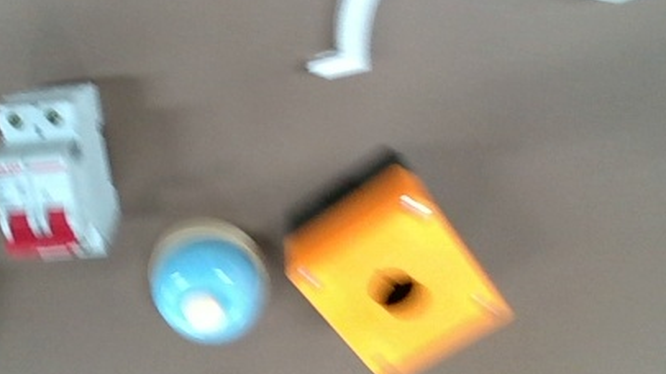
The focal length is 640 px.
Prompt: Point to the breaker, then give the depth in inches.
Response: 53,171, 10.8 in

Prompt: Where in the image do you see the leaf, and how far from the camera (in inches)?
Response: not in the image

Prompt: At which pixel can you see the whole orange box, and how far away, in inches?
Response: 396,271, 11.6 in

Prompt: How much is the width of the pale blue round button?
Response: 2.5 in

